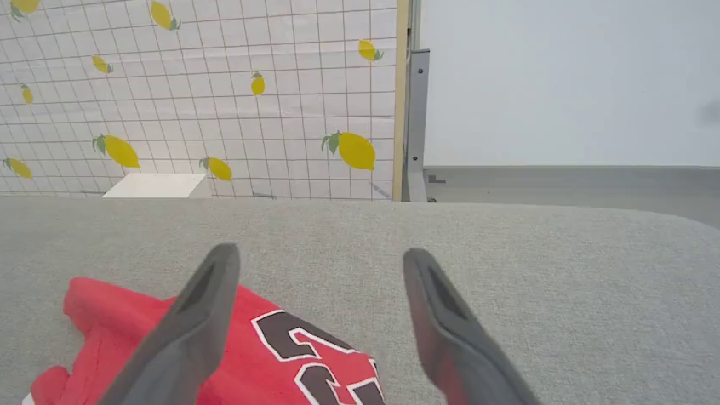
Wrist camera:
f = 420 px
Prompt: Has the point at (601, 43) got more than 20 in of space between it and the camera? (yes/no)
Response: yes

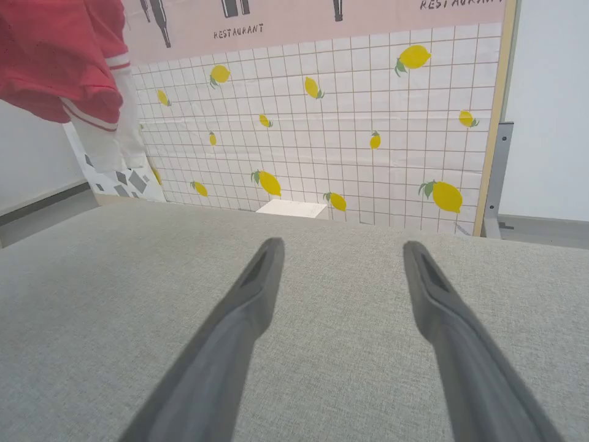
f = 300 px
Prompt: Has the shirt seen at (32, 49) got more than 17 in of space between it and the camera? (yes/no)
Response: no

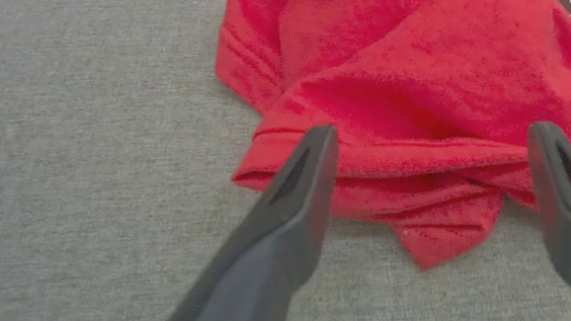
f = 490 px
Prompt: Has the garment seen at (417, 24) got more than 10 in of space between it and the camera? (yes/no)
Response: no

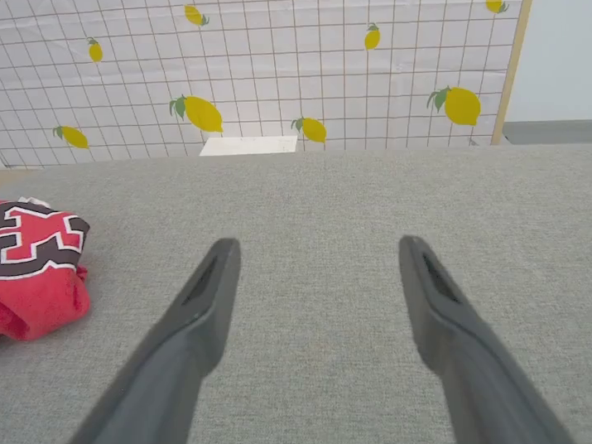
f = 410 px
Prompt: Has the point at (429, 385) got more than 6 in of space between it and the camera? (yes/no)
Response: yes

